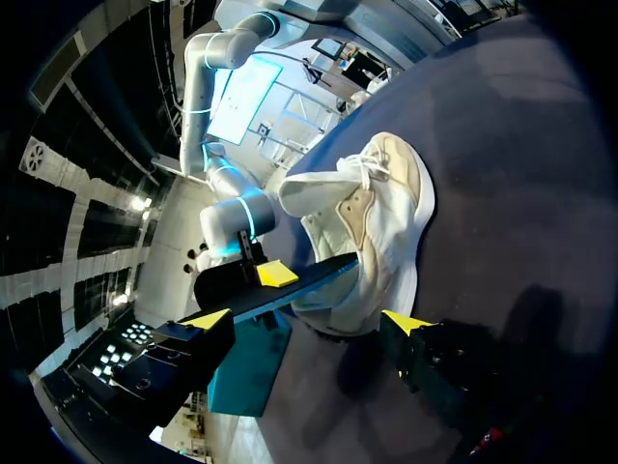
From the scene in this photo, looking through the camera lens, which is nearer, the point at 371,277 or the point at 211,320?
the point at 211,320

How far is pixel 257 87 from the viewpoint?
5.463ft

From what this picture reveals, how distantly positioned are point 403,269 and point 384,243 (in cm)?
4.0

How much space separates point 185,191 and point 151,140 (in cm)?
223.8

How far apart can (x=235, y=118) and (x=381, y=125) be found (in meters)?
1.868

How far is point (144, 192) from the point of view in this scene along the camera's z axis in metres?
5.076

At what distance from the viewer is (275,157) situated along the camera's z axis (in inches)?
148.22

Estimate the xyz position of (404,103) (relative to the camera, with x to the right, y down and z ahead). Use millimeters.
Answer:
(196, -270, 315)

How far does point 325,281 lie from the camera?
0.160 m

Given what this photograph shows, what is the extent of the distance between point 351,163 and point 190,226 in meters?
7.035

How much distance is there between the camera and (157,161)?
15.917 feet

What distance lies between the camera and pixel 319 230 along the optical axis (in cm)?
23.9

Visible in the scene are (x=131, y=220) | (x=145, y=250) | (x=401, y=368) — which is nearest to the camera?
(x=401, y=368)

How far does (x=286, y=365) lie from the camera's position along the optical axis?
38.2cm

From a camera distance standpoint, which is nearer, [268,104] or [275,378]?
[275,378]

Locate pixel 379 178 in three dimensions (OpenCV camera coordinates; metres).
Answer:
(0.081, -0.065, 0.211)

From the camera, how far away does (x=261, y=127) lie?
3.467 metres

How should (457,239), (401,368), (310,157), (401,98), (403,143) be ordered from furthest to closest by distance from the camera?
(310,157)
(401,98)
(403,143)
(457,239)
(401,368)

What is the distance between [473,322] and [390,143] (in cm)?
23.1

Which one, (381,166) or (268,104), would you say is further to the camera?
(268,104)

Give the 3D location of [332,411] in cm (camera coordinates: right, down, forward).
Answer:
(3.7, 25.3, 21.5)

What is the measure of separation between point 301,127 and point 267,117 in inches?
27.86

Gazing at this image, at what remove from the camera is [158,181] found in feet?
17.896
